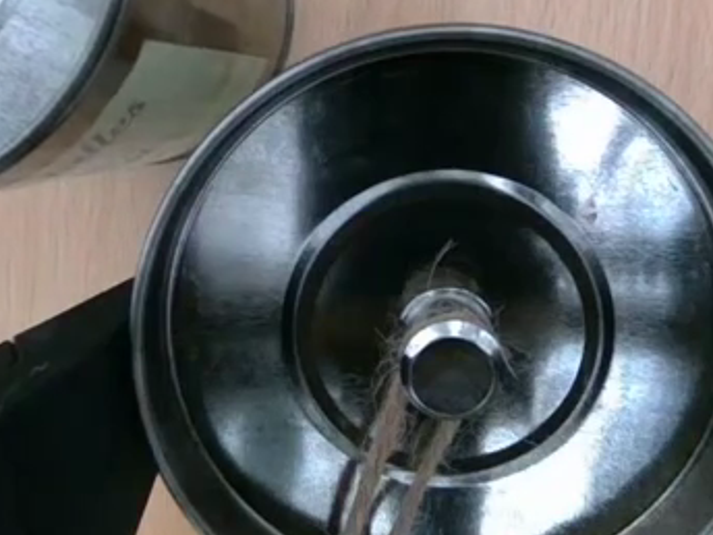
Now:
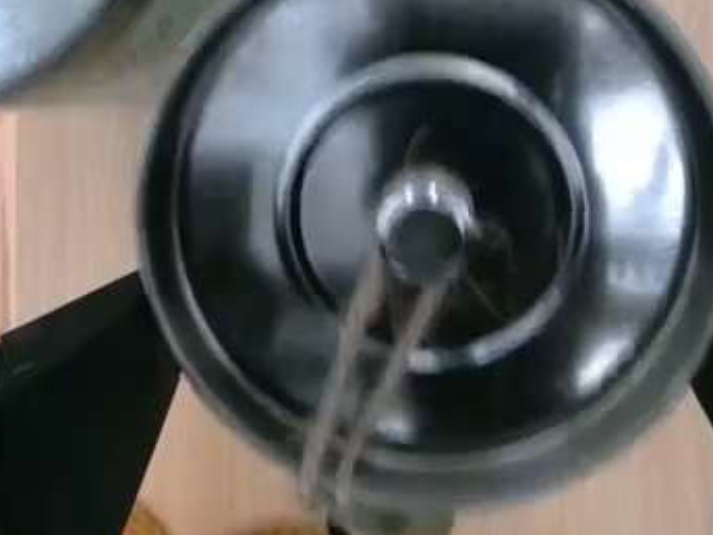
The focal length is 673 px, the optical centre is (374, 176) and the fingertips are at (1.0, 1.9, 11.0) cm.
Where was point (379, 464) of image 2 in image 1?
out of view
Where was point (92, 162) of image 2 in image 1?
[66, 221]
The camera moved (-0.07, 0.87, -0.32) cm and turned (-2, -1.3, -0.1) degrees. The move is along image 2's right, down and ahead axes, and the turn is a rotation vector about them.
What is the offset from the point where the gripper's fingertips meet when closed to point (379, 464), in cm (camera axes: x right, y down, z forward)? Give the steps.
In image 1: out of view, so can't triangulate
Estimated depth ≈ 8.5 cm
Right of the camera = (x − centre x) × depth / focal length = (379 − 374) × 8.5 / 673 = 0.1 cm
Down from the camera = (y − centre y) × depth / focal length = (464 − 176) × 8.5 / 673 = 3.6 cm
Offset = (right, down, depth) − fingertips = (0.1, 3.6, 8.5) − (1.0, 1.9, 11.0) = (-0.9, 1.7, -2.5) cm
Between the fingers? maybe
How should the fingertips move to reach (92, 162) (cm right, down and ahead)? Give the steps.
In image 1: (66, 221)
Lens distortion: small
Without the rotation = (66, 221) rotated by (2, 1.3, 0.1) degrees = (85, 197)
Shift in y = 197 − 162 = 35 px
Pixels from centre = 197 − 176 = 21 px
Depth = (focal length × move down − pixels from centre × move ahead) / shift = (673 × 0.87 − 21 × (-0.32)) / 35 = (585.51 − (-6.72)) / 35 = 592.23 / 35 = 16.9 cm
Right of the camera = (x − centre x) × depth / focal length = (92 − 374) × 16.9 / 673 = -7.1 cm
Down from the camera = (y − centre y) × depth / focal length = (162 − 176) × 16.9 / 673 = -0.4 cm
Offset = (right, down, depth) − fingertips = (-7.1, -0.4, 16.9) − (1.0, 1.9, 11.0) = (-8.1, -2.3, 5.9) cm
Between the fingers? no
